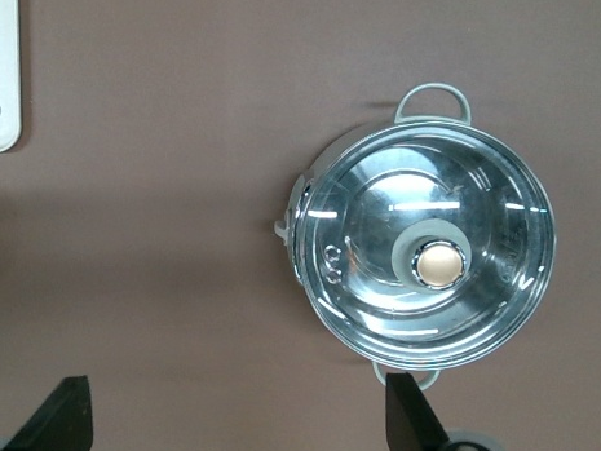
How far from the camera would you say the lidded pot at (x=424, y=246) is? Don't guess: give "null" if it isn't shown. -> approximately 43.3cm
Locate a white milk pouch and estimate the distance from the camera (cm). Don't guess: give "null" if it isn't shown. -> null
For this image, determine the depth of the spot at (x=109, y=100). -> approximately 58.5cm
